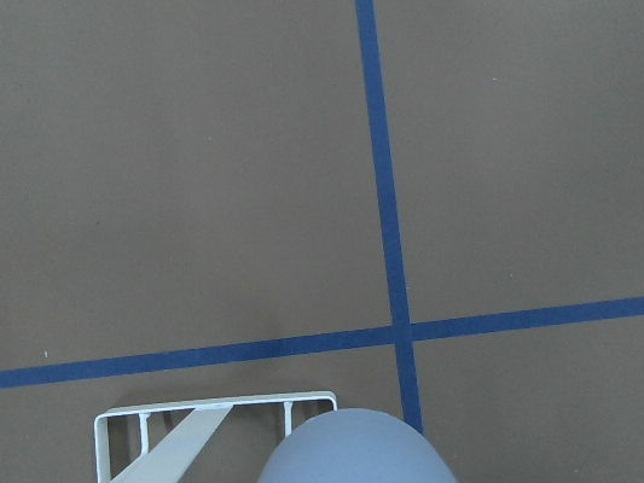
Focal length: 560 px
1. What's the range from the camera to the spot at x=446, y=274? Round it.
31 centimeters
2. How far from the spot at x=28, y=290 is the spot at x=493, y=259? Round it.
27 centimeters
3. depth of the spot at x=29, y=141
Round it.
33 centimeters
4. How far back from the lens is the spot at x=16, y=132? Round it.
33 centimeters
5. Tell me how far into the scene the spot at x=493, y=259 sits, measured from the camera. Round it.
31 centimeters
6. The spot at x=431, y=379 from the spot at x=29, y=141, distance? Round it.
27 centimeters
7. What is the distance between the camera and the spot at x=491, y=109? Round it.
32 centimeters
8. Could you estimate how far the spot at x=28, y=290 is from the camera? Round it.
32 centimeters
